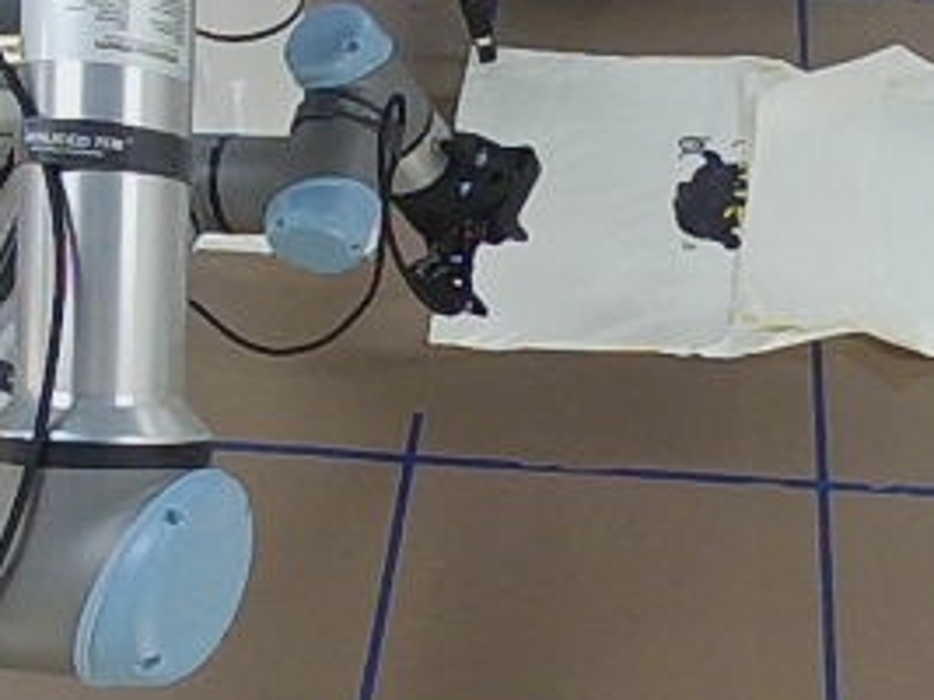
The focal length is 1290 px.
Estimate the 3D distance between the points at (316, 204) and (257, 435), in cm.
39.3
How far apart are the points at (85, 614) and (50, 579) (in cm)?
2.5
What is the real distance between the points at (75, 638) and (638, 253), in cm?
89.4
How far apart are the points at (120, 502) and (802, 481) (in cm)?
74.4
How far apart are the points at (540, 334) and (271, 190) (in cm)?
43.7
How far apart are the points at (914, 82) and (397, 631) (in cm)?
95.3
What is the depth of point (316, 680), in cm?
111.6
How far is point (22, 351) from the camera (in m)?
0.658
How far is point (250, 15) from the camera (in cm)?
125.1
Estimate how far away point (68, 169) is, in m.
0.632
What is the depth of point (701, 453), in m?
1.259
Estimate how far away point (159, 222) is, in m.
0.656
